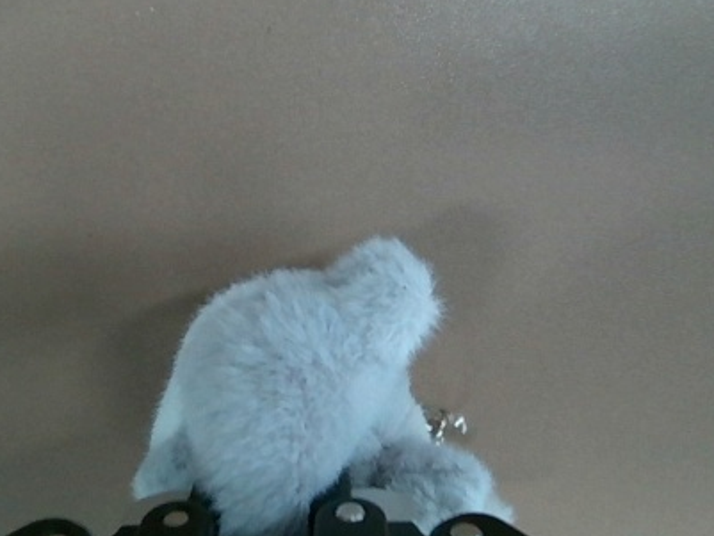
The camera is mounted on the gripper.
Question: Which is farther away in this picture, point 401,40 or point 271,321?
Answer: point 401,40

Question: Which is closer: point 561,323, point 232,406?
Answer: point 232,406

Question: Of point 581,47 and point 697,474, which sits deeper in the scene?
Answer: point 697,474

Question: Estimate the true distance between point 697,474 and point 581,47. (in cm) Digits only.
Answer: 14.1

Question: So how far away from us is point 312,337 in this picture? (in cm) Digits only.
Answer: 13.5

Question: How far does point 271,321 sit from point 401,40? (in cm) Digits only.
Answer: 10.3

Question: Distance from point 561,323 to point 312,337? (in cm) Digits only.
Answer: 11.0

